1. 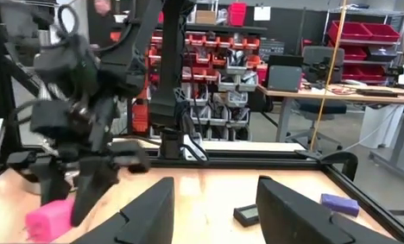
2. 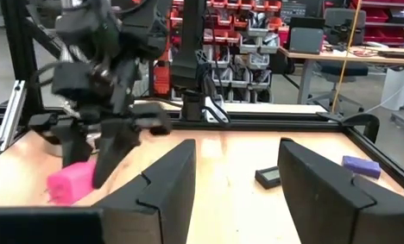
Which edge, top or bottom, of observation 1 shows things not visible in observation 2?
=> top
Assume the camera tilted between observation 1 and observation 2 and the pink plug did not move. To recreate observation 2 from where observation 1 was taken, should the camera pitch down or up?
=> down
